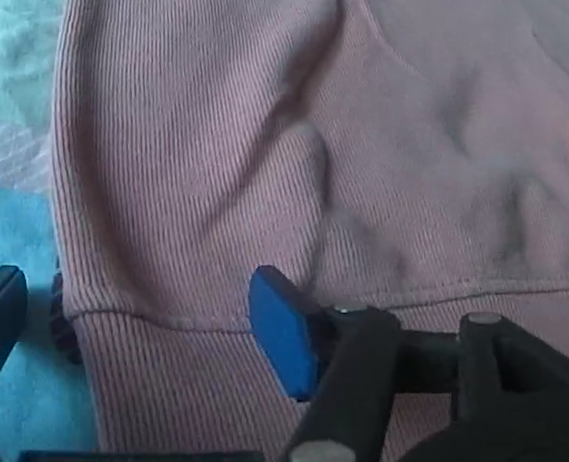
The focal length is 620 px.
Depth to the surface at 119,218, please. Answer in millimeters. 168 millimeters
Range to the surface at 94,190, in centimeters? 16.9 centimeters
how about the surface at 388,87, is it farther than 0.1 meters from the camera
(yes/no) Yes
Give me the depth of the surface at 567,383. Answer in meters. 0.087 meters
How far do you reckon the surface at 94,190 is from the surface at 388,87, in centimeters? 12.9 centimeters
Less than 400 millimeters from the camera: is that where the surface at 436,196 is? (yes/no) Yes
